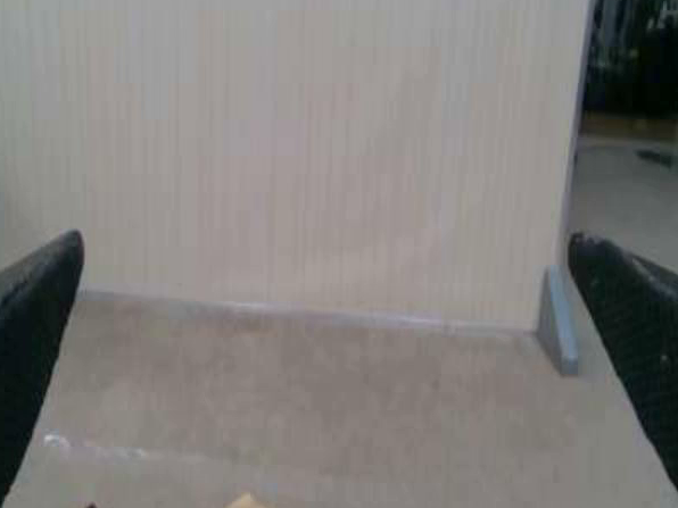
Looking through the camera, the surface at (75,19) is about 999 millimeters away.
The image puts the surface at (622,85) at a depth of 5113 millimeters.
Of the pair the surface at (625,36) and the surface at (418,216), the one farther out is the surface at (625,36).
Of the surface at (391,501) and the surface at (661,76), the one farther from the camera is the surface at (661,76).
